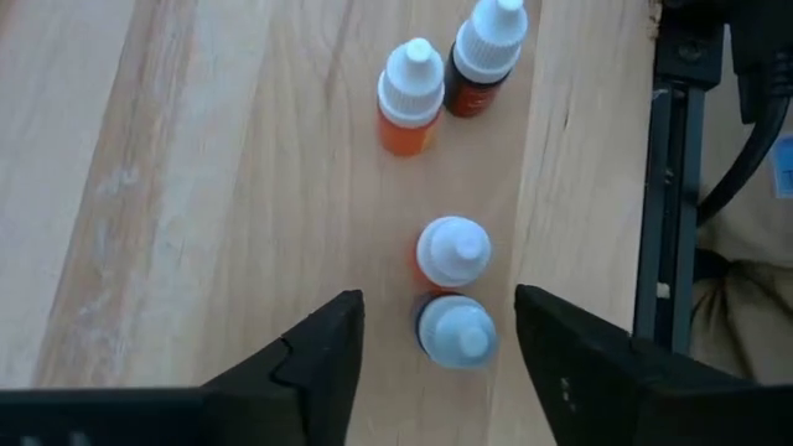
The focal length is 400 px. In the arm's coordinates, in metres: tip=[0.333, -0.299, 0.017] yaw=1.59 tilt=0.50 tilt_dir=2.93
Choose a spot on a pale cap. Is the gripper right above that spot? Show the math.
Pale cap: pixel (457, 333)
Going straight down, the gripper lands at: (437, 297)
Offset right in the picture ≈ -0.001 m
Offset up in the picture ≈ -0.007 m
Picture right, in the arm's axes = (cos(yaw), sin(yaw)) = (cos(1.59), sin(1.59)) = (-0.019, 1.000)
Picture up, in the arm's axes = (-sin(yaw), cos(yaw)) = (-1.000, -0.019)
Move = offset right * picture right + offset up * picture up = -0.001 * (-0.019, 1.000) + (-0.007) * (-1.000, -0.019) = (0.007, -0.001) m
New position = tip + move = (0.333, -0.299) + (0.007, -0.001) = (0.340, -0.300) m
Distance to move = sqrt(0.007^2 + (-0.001)^2) = 0.007 m
Lined up (within 0.02 m)? 0.007 < 0.02, so yes
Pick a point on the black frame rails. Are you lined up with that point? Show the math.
Black frame rails: pixel (670, 186)
Going straight down, the gripper lands at: (437, 297)
Offset right in the picture ≈ 0.089 m
Offset up in the picture ≈ 0.036 m
Picture right, in the arm's axes = (cos(yaw), sin(yaw)) = (cos(1.59), sin(1.59)) = (-0.019, 1.000)
Picture up, in the arm's axes = (-sin(yaw), cos(yaw)) = (-1.000, -0.019)
Move = offset right * picture right + offset up * picture up = 0.089 * (-0.019, 1.000) + 0.036 * (-1.000, -0.019) = (-0.038, 0.088) m
New position = tip + move = (0.333, -0.299) + (-0.038, 0.088) = (0.295, -0.211) m
Distance to move = sqrt((-0.038)^2 + 0.088^2) = 0.096 m
Lined up (within 0.02 m)? 0.096 >= 0.02, so no
